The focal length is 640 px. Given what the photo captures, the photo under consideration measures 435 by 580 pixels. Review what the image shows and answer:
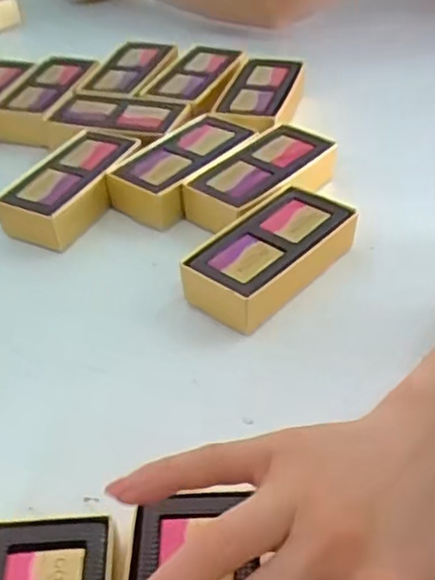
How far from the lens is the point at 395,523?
0.690 ft

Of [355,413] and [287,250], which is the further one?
[287,250]

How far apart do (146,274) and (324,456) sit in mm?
245

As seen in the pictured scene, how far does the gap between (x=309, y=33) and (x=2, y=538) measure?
0.690 metres

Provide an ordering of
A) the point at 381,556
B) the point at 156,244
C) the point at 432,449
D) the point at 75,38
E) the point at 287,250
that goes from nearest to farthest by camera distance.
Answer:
1. the point at 381,556
2. the point at 432,449
3. the point at 287,250
4. the point at 156,244
5. the point at 75,38

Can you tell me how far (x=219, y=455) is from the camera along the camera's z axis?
9.18 inches

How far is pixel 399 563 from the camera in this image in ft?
0.668

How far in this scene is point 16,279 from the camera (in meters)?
0.448

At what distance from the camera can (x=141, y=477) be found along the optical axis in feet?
0.743

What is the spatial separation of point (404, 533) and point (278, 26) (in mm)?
723

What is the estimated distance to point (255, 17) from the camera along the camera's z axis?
0.798 metres

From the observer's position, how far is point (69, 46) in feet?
3.200

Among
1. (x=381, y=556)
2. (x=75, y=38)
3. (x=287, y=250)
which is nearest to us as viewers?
(x=381, y=556)

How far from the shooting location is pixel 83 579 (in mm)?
255

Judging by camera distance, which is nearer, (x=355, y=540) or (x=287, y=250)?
(x=355, y=540)

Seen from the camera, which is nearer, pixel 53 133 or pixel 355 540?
pixel 355 540

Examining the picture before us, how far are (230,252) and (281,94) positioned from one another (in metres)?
0.238

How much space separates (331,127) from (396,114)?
86 mm

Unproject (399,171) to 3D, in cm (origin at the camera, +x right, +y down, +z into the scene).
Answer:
(27.0, -17.4, 97.0)

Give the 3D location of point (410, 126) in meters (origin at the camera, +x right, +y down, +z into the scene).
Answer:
(0.266, -0.223, 0.907)

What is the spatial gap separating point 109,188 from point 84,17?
509 mm

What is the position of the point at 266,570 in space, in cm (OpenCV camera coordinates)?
(1.6, 9.2, 20.2)

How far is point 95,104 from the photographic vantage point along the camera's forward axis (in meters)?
0.571
